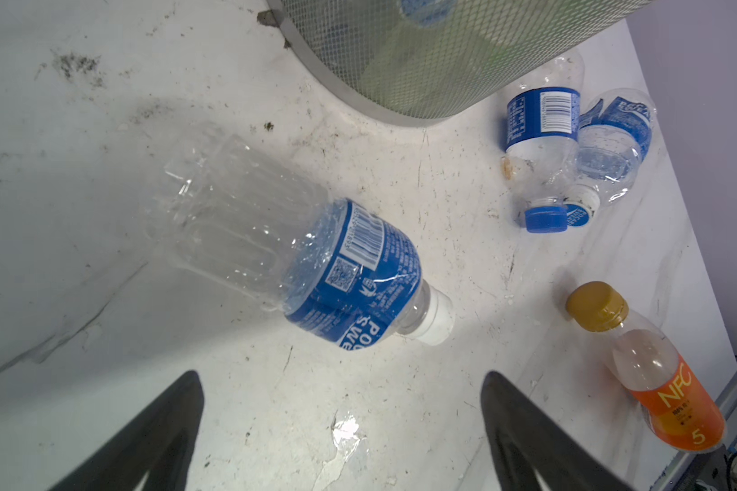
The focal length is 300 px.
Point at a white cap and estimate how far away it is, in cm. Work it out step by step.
Pixel: (582, 200)
Endpoints: (582, 185), (582, 225)
Size in the image = 225 − 185 = 40 px
Physical size ≈ 3.3 cm
Depth = focal length × physical size / size in the image = 300 × 3.3 / 40 = 24.8 cm
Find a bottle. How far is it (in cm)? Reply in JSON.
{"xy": [642, 357], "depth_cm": 26.0}
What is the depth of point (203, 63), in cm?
18.5
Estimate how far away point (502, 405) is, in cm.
8.5
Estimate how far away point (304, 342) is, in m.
0.18
